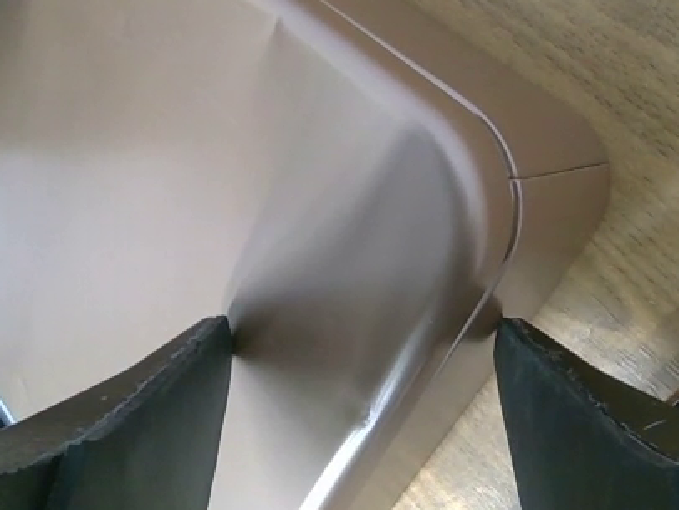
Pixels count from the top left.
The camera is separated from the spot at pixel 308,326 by 13 cm.
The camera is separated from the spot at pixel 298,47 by 13 cm.
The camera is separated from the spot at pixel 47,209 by 19 cm.
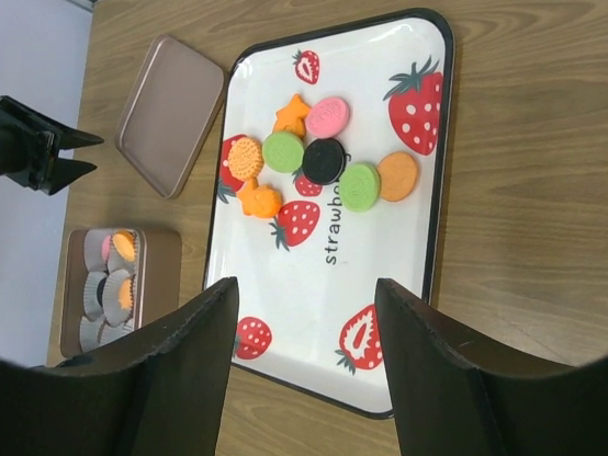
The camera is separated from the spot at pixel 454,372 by 8 cm.
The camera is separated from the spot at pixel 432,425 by 9 cm.
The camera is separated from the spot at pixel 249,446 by 46 cm.
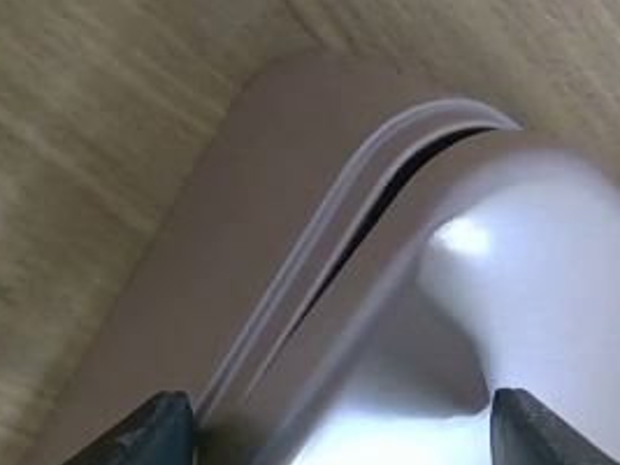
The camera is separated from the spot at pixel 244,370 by 15 cm.
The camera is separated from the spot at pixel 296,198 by 16 cm.
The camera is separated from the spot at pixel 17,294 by 19 cm.
